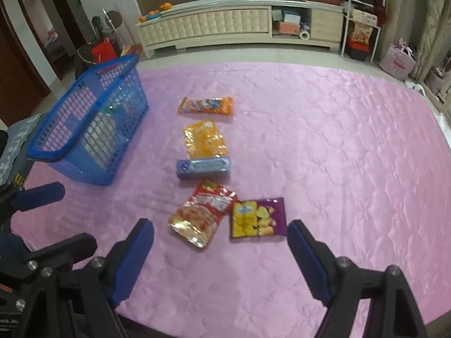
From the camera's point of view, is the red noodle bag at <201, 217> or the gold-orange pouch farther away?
The gold-orange pouch.
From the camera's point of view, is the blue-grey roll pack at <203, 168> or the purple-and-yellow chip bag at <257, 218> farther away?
The blue-grey roll pack.
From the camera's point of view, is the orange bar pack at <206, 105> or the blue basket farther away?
The orange bar pack.
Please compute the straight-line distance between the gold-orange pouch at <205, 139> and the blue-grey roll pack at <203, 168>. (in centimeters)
6.7 centimeters.
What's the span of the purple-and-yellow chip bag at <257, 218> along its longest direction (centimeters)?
7.3 centimeters.
